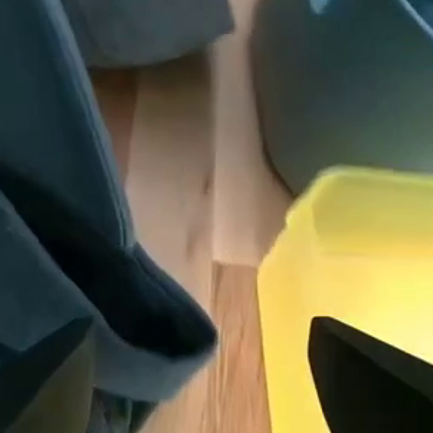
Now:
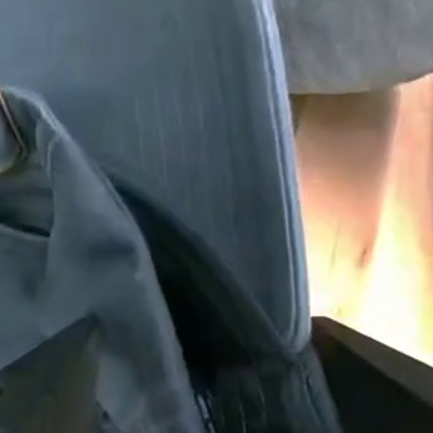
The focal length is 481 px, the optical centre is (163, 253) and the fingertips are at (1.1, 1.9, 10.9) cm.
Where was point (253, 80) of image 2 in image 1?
[60, 67]
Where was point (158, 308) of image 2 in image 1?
[33, 245]
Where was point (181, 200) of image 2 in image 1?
[24, 158]
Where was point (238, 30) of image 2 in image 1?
[44, 29]
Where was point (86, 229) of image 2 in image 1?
out of view
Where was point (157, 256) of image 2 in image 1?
[20, 209]
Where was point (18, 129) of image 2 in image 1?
out of view
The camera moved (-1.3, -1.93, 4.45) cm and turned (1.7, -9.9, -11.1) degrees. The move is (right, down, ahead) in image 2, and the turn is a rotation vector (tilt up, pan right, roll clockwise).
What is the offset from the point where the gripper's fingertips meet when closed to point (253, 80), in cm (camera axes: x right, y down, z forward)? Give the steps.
Same point in image 1: (60, 67)
Lens distortion: small
Corrected for the turn = (60, 67) rotated by (-1.7, 9.9, 11.1) degrees = (180, 78)
Disparity in x = 180 - 253 = -73 px
Pixels from centre = 180 - 163 = 17 px
Depth = (focal length × move right - pixels from centre × move ahead) / disparity = (481 × (-1.3) - 17 × 4.45) / (-73) = (-625.3 - 75.65) / (-73) = -700.95 / (-73) = 9.6 cm
Right of the camera = (x - centre x) × depth / focal length = (253 - 163) × 9.6 / 481 = 1.8 cm
Down from the camera = (y - centre y) × depth / focal length = (80 - 253) × 9.6 / 481 = -3.5 cm
Offset = (right, down, depth) - fingertips = (1.8, -3.5, 9.6) - (1.1, 1.9, 10.9) = (0.7, -5.4, -1.3) cm
Would closing now pinch that exact spot? no
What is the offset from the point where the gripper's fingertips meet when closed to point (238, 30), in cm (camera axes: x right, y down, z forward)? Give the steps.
Same point in image 1: (44, 29)
Lens distortion: small
Corrected for the turn = (44, 29) rotated by (-1.7, 9.9, 11.1) degrees = (172, 40)
Disparity in x = 172 - 238 = -66 px
Pixels from centre = 172 - 163 = 9 px
Depth = (focal length × move right - pixels from centre × move ahead) / disparity = (481 × (-1.3) - 9 × 4.45) / (-66) = (-625.3 - 40.05) / (-66) = -665.35 / (-66) = 10.1 cm
Right of the camera = (x - centre x) × depth / focal length = (238 - 163) × 10.1 / 481 = 1.6 cm
Down from the camera = (y - centre y) × depth / focal length = (30 - 253) × 10.1 / 481 = -4.7 cm
Offset = (right, down, depth) - fingertips = (1.6, -4.7, 10.1) - (1.1, 1.9, 10.9) = (0.5, -6.6, -0.8) cm
Would closing now pinch that exact spot? no
